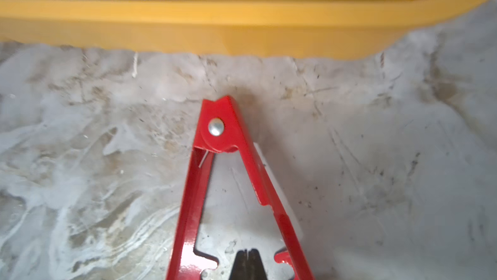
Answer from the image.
- Tell me the sideways distance I'd have to cover to line up with the yellow storage box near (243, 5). (in cm)
- Left by 0.3 centimeters
- What vertical jog, in the end effector's frame, puts the fingertips in line with the yellow storage box (cm)?
- Up by 9.5 centimeters
- fingertips to the yellow storage box, forward component along the approach axis only (cm)?
- 3.0 centimeters
